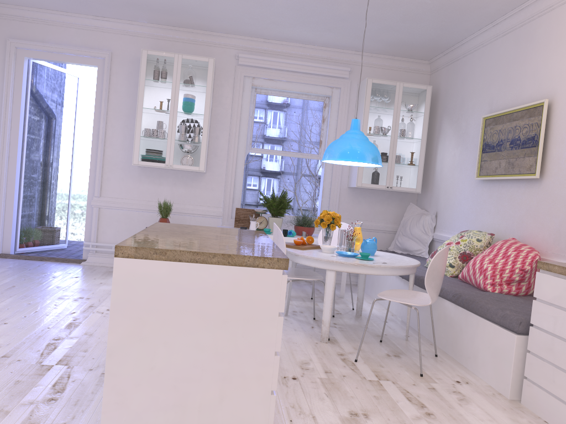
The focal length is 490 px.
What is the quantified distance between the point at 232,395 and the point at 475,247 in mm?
3119

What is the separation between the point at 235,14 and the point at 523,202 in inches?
134

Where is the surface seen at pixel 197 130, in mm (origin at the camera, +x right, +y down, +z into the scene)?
(-985, -935, 5619)

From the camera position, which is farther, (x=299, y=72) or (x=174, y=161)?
(x=299, y=72)

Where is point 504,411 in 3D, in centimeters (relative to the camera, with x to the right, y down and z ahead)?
(123, 111, 273)

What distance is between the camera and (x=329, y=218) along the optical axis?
14.0ft

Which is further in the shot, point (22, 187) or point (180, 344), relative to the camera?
point (22, 187)

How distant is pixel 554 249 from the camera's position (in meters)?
3.72

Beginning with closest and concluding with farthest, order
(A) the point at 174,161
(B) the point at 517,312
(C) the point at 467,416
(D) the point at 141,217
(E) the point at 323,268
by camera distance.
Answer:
(C) the point at 467,416, (B) the point at 517,312, (E) the point at 323,268, (A) the point at 174,161, (D) the point at 141,217

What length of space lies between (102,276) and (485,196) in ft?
13.2

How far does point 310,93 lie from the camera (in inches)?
244

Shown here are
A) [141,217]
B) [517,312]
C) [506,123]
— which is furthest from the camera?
[141,217]

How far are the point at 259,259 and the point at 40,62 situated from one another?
18.1 feet

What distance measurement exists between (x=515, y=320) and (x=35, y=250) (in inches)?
227

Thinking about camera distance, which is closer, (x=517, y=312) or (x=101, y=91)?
(x=517, y=312)

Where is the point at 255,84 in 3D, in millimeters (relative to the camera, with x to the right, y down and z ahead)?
(-340, -1592, 6098)

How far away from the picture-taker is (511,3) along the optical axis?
4.30m

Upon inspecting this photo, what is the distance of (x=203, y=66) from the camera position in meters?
5.59

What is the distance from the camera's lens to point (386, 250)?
610 cm

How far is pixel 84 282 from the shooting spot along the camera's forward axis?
493 cm

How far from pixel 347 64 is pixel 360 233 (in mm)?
2783

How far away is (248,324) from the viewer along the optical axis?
1890mm

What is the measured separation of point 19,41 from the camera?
5.67 meters
